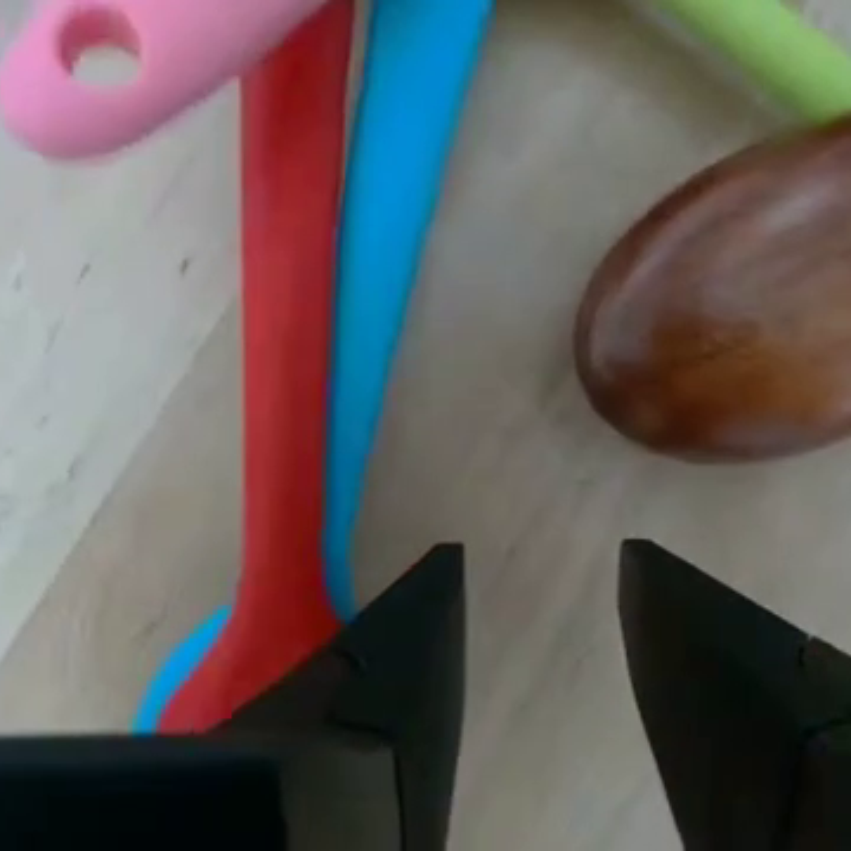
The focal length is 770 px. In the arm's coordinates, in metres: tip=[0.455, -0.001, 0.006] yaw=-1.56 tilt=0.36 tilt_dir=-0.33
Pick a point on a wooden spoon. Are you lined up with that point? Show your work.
Wooden spoon: pixel (840, 258)
Going straight down, the gripper lands at: (525, 557)
Gap right in the picture ≈ 0.034 m
Gap up in the picture ≈ 0.041 m
Picture right, in the arm's axes = (cos(yaw), sin(yaw)) = (cos(-1.56), sin(-1.56)) = (0.011, -1.000)
Picture up, in the arm's axes = (-sin(yaw), cos(yaw)) = (1.000, 0.011)
Move = gap right · picture right + gap up · picture up = 0.034 · (0.011, -1.000) + 0.041 · (1.000, 0.011) = (0.041, -0.034) m
New position = tip + move = (0.455, -0.001) + (0.041, -0.034) = (0.496, -0.035) m
Distance to move = √(0.041² + (-0.034)²) = 0.053 m
Lined up (within 0.02 m)? 0.053 ≥ 0.02, so no
